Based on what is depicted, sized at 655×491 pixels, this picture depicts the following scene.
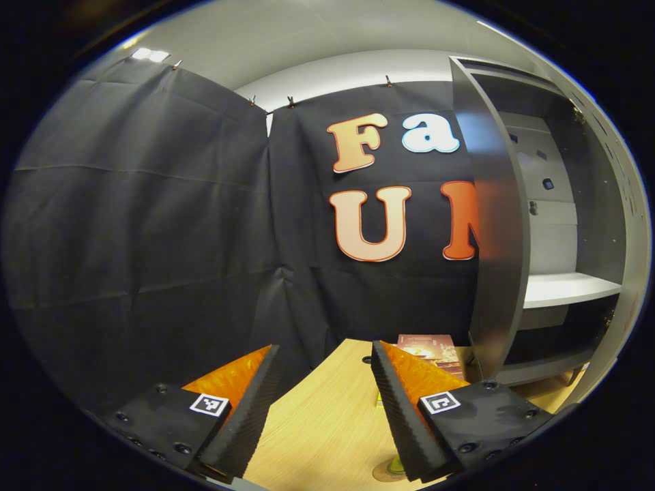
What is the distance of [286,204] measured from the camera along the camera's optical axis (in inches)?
34.23

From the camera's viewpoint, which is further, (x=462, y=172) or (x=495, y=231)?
(x=462, y=172)

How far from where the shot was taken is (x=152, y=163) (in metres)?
0.434

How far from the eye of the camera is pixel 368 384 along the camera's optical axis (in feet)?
1.616

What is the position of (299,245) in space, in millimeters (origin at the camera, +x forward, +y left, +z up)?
(877, 112, -1)

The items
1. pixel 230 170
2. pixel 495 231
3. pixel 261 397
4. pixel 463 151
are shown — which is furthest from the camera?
pixel 230 170

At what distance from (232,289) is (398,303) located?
59.4 cm

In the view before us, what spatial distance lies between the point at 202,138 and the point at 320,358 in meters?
1.137

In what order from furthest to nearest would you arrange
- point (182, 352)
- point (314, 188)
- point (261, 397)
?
1. point (314, 188)
2. point (182, 352)
3. point (261, 397)

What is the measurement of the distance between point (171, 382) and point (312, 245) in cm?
79.3

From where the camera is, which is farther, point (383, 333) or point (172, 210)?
point (383, 333)

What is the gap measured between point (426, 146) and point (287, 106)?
0.734m

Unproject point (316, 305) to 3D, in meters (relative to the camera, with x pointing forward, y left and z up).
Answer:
(0.904, 0.048, -0.295)

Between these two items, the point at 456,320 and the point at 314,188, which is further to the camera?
the point at 314,188

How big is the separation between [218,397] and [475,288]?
77.8 cm

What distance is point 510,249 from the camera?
0.920 ft

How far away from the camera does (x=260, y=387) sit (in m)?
0.085

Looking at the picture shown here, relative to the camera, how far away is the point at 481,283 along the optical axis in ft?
1.549

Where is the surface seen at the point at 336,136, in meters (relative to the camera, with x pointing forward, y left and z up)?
(0.818, -0.040, 0.522)

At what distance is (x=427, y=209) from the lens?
667 mm

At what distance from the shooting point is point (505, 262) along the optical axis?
0.308m

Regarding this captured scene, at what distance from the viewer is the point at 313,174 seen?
0.876 metres

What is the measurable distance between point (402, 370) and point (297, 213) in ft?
2.708
